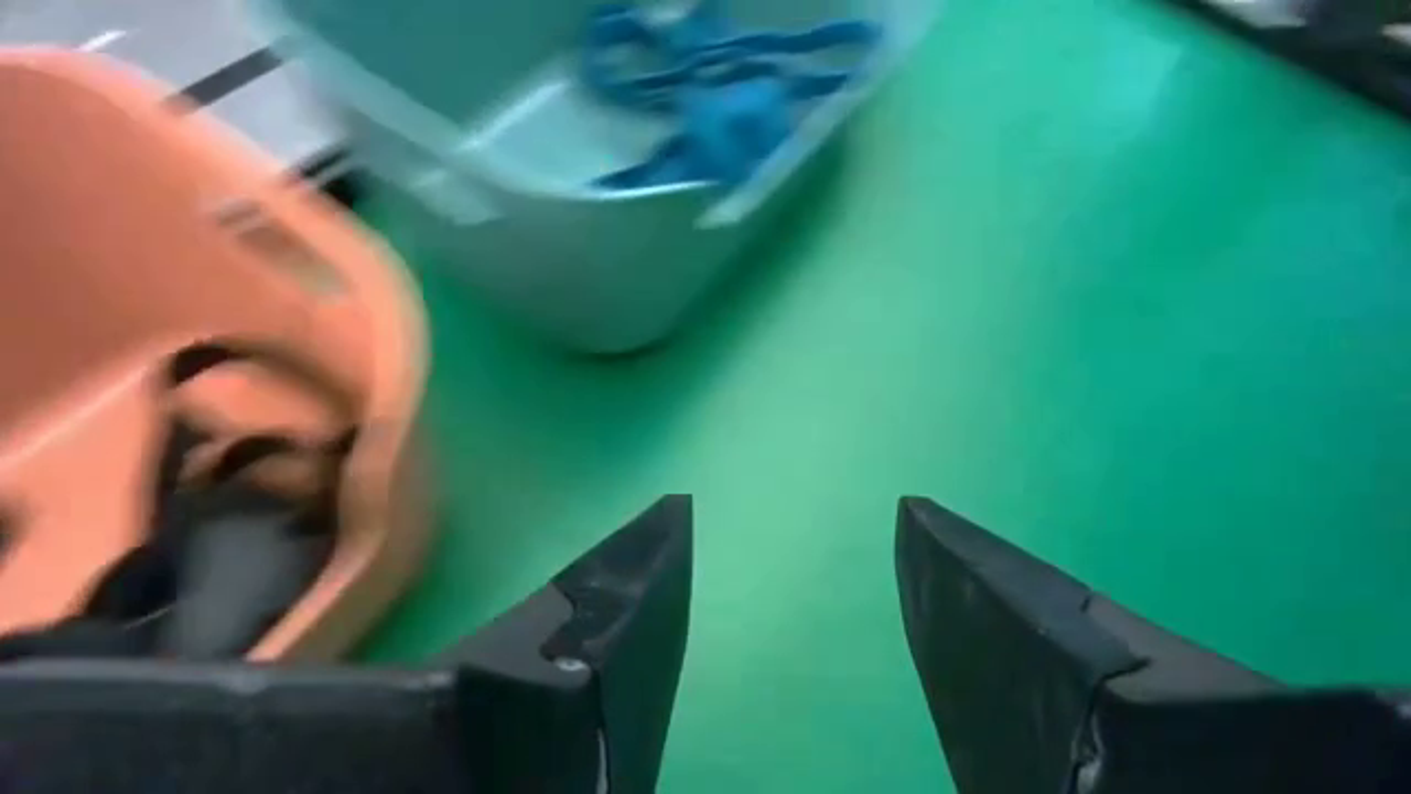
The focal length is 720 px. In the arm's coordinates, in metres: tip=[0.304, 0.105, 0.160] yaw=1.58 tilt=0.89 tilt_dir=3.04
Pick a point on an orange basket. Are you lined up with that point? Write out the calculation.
Orange basket: pixel (173, 252)
Where the gripper would land if lowered vertically: (678, 696)
Error right in the picture ≈ -0.187 m
Error up in the picture ≈ 0.133 m
Picture right, in the arm's axes = (cos(yaw), sin(yaw)) = (cos(1.58), sin(1.58)) = (-0.009, 1.000)
Picture up, in the arm's axes = (-sin(yaw), cos(yaw)) = (-1.000, -0.009)
Move = error right · picture right + error up · picture up = -0.187 · (-0.009, 1.000) + 0.133 · (-1.000, -0.009) = (-0.131, -0.188) m
New position = tip + move = (0.304, 0.105) + (-0.131, -0.188) = (0.173, -0.083) m
Distance to move = √((-0.131)² + (-0.188)²) = 0.229 m
Lined up (within 0.02 m)? 0.229 ≥ 0.02, so no
